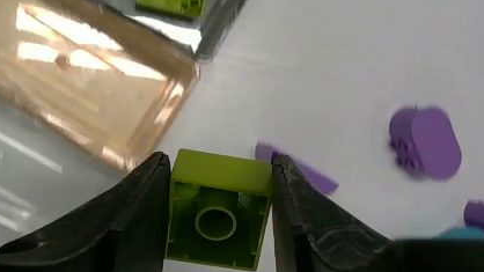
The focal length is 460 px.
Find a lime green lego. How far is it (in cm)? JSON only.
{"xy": [219, 192], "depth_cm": 14.4}
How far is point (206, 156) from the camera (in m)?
0.147
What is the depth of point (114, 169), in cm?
33.2
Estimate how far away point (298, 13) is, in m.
0.368
